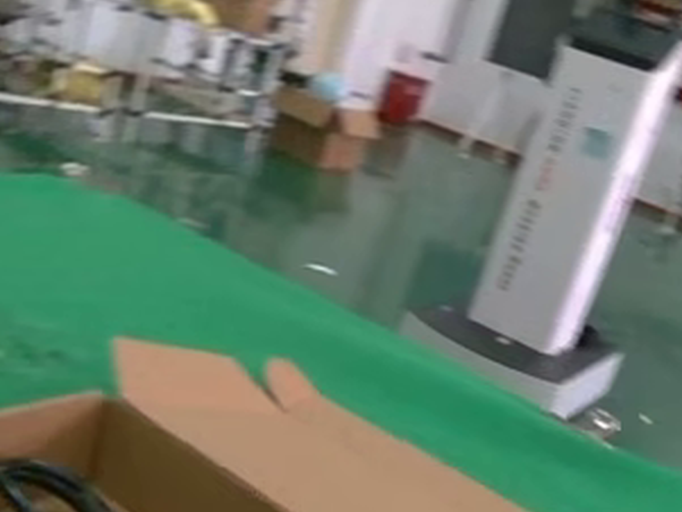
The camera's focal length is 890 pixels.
When the surface at [402, 159] and the surface at [23, 331] are compared by camera distance, the farther is the surface at [402, 159].
Of the surface at [295, 146] and the surface at [526, 30], the one sitting further away is the surface at [526, 30].
The surface at [388, 16] is at a depth of 7.05 m.
